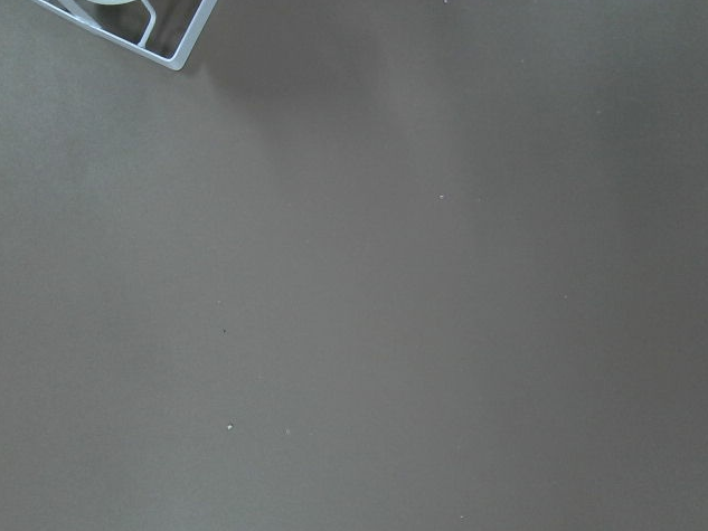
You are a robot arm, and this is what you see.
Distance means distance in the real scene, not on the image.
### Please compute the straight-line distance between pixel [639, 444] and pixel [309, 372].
0.216 metres.

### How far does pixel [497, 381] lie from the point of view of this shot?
0.336 metres.

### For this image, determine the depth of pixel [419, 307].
0.342 metres.

